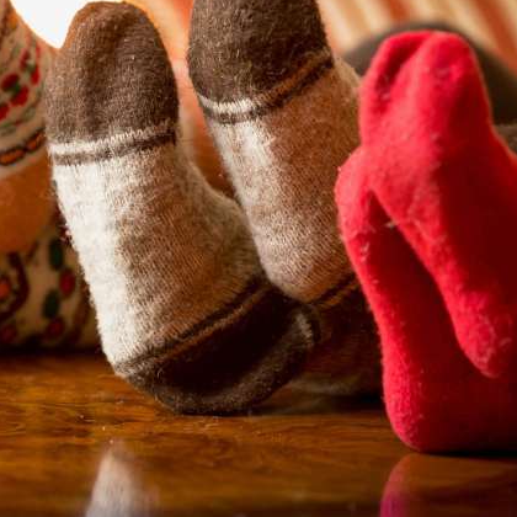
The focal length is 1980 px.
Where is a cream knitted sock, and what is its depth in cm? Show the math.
Pixel: (161, 230)
Opposite edges: (75, 19), (238, 409)
Size in the image = sqrt((238 - 75)^2 + (409 - 19)^2) = 423 px
Physical size ≈ 22.0 cm
Depth = focal length * physical size / size in the image = 1980 * 22.0 / 423 = 103.0 cm
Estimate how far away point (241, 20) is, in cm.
99.2
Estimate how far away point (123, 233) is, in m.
1.023
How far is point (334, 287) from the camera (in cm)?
103.9
